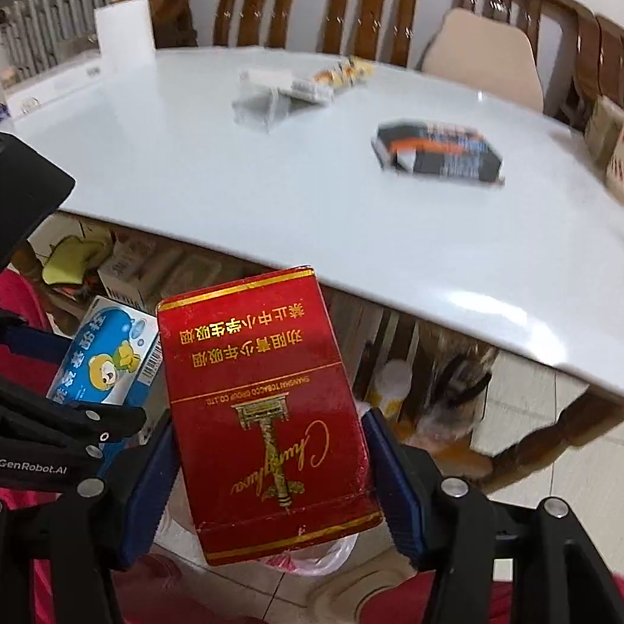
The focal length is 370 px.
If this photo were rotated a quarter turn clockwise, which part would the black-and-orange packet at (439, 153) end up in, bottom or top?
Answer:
bottom
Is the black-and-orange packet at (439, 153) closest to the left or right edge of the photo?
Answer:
right
